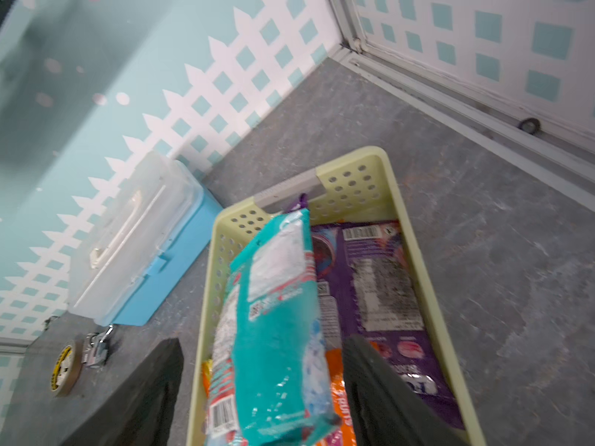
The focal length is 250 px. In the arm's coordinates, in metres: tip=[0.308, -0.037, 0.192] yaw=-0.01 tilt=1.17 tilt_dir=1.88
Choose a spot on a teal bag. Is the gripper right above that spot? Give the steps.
Teal bag: pixel (270, 403)
Going straight down, the gripper lands at: (385, 383)
Error right in the image ≈ -0.037 m
Error up in the image ≈ -0.013 m
Image right, in the arm's axes = (cos(yaw), sin(yaw)) = (cos(-0.01), sin(-0.01)) = (1.000, -0.010)
Image up, in the arm's axes = (-sin(yaw), cos(yaw)) = (0.010, 1.000)
Move = error right * image right + error up * image up = -0.037 * (1.000, -0.010) + (-0.013) * (0.010, 1.000) = (-0.037, -0.013) m
Target = tip + move = (0.308, -0.037) + (-0.037, -0.013) = (0.271, -0.050) m
Distance to move = sqrt((-0.037)^2 + (-0.013)^2) = 0.039 m
Lined up (within 0.02 m)? 0.039 >= 0.02, so no
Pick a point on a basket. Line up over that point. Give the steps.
Basket: pixel (352, 184)
Going straight down, the gripper lands at: (385, 383)
Error right in the image ≈ 0.022 m, ignoring height (the point only appears left of the landing spot because of the viewpoint)
Error up in the image ≈ 0.161 m
Image right, in the arm's axes = (cos(yaw), sin(yaw)) = (cos(-0.01), sin(-0.01)) = (1.000, -0.010)
Image up, in the arm's axes = (-sin(yaw), cos(yaw)) = (0.010, 1.000)
Move = error right * image right + error up * image up = 0.022 * (1.000, -0.010) + 0.161 * (0.010, 1.000) = (0.024, 0.161) m
Target = tip + move = (0.308, -0.037) + (0.024, 0.161) = (0.332, 0.124) m
Distance to move = sqrt(0.024^2 + 0.161^2) = 0.163 m
Lined up before moving (within 0.02 m)? 0.163 >= 0.02, so no
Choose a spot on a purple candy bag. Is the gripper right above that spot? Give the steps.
Purple candy bag: pixel (367, 296)
Going straight down, the gripper lands at: (385, 383)
Error right in the image ≈ 0.009 m, ignoring height (the point only appears left of the landing spot because of the viewpoint)
Error up in the image ≈ 0.059 m
Image right, in the arm's axes = (cos(yaw), sin(yaw)) = (cos(-0.01), sin(-0.01)) = (1.000, -0.010)
Image up, in the arm's axes = (-sin(yaw), cos(yaw)) = (0.010, 1.000)
Move = error right * image right + error up * image up = 0.009 * (1.000, -0.010) + 0.059 * (0.010, 1.000) = (0.010, 0.059) m
Target = tip + move = (0.308, -0.037) + (0.010, 0.059) = (0.318, 0.022) m
Distance to move = sqrt(0.010^2 + 0.059^2) = 0.060 m
Lined up (within 0.02 m)? 0.060 >= 0.02, so no
